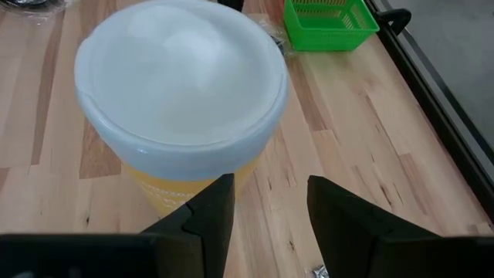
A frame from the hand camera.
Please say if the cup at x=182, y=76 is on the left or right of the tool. left
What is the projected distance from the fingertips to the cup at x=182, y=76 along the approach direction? approximately 3.1cm
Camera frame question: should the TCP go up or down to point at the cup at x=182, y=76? up
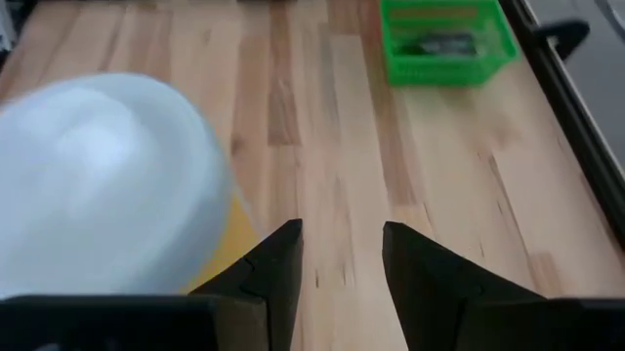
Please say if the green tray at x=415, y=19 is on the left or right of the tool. right
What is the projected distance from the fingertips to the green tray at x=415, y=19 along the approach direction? approximately 39.0cm
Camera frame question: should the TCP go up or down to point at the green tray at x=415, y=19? up
